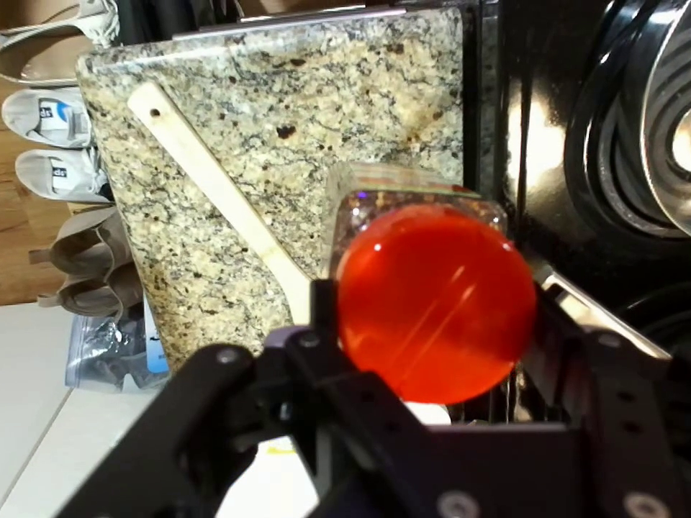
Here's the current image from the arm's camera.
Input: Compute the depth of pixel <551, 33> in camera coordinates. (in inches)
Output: about 13.0 inches
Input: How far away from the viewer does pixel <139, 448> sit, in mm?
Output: about 87 millimeters
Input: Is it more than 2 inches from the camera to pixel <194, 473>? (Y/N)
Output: Y
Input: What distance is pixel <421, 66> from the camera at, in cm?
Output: about 38.7 centimeters
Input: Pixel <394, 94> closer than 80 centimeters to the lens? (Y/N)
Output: Y
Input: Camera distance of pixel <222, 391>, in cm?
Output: about 10.4 centimeters
